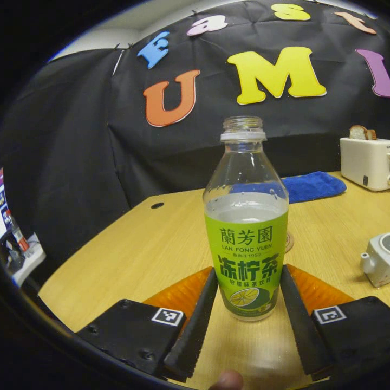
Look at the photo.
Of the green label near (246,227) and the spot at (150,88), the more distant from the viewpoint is the spot at (150,88).
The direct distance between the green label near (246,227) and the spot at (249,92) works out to 59.9cm.
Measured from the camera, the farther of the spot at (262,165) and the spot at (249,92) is the spot at (249,92).
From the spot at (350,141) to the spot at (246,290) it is 52.8cm.
